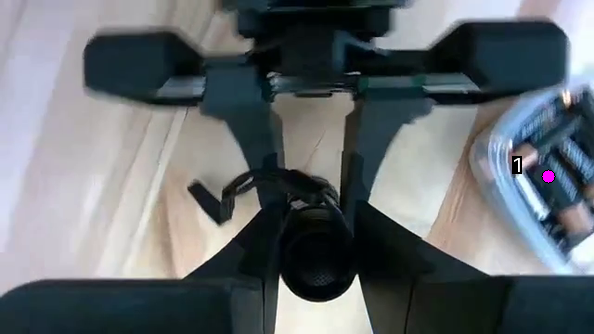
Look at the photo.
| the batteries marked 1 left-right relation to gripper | Right. |
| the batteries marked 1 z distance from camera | 17.8 cm. |
